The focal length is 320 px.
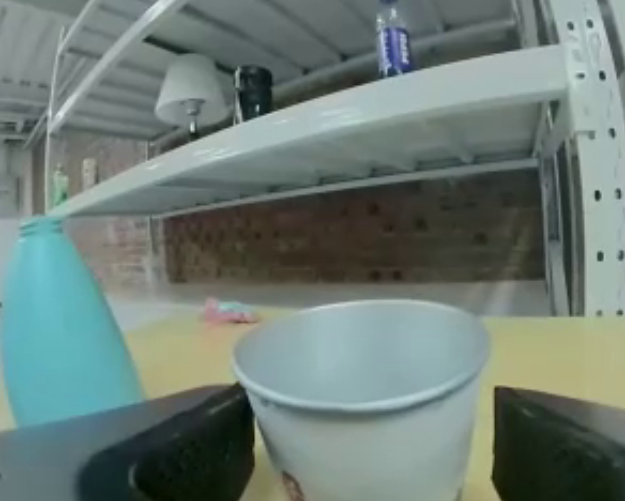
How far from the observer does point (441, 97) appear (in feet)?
1.002

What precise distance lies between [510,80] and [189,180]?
0.665 m

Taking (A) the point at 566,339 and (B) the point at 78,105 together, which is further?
(B) the point at 78,105

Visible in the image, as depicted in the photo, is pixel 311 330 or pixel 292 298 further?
pixel 292 298

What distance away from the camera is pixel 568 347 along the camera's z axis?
0.711ft

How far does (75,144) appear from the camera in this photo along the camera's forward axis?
9.478 ft

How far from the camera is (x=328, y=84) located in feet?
3.755

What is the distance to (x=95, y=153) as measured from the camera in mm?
2539

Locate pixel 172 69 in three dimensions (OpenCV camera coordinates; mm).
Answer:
(-429, -521, 865)

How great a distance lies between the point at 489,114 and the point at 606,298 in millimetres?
273

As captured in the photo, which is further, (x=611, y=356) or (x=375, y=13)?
(x=375, y=13)

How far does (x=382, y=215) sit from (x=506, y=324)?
79.2 cm

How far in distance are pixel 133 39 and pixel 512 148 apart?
40.19 inches

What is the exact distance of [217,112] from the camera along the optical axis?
0.953 m

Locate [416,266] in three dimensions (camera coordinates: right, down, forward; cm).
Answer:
(33.3, 5.5, 101.3)

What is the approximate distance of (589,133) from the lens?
0.743 feet

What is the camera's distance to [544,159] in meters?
0.662
